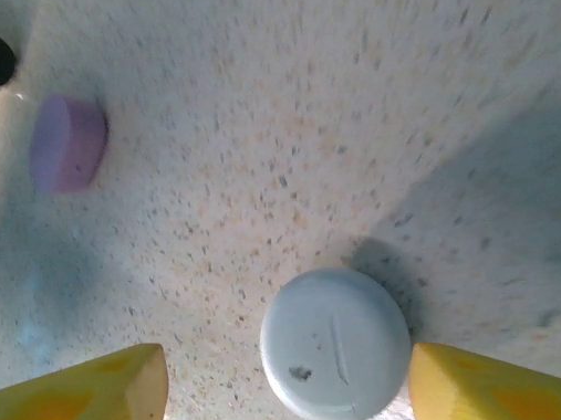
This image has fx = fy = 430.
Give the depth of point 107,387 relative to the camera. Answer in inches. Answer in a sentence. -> Point 107,387 is at a depth of 2.8 in.
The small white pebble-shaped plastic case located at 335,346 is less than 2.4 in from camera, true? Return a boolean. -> False
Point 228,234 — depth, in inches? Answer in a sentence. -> The camera is separated from point 228,234 by 7.5 in.
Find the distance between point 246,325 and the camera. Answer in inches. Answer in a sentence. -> Point 246,325 lies at roughly 7.3 in from the camera.
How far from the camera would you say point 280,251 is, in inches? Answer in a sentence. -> Point 280,251 lies at roughly 6.8 in from the camera.
